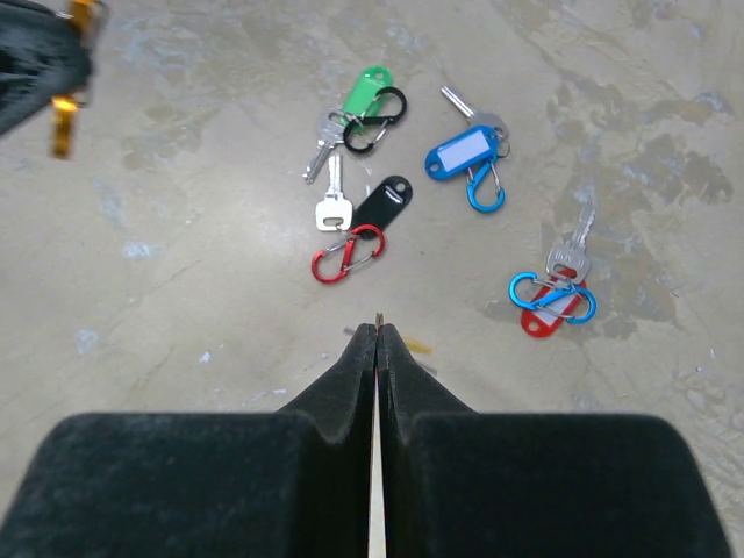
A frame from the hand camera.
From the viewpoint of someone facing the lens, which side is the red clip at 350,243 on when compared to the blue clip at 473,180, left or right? right
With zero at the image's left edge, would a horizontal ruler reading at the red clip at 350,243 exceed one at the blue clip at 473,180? no
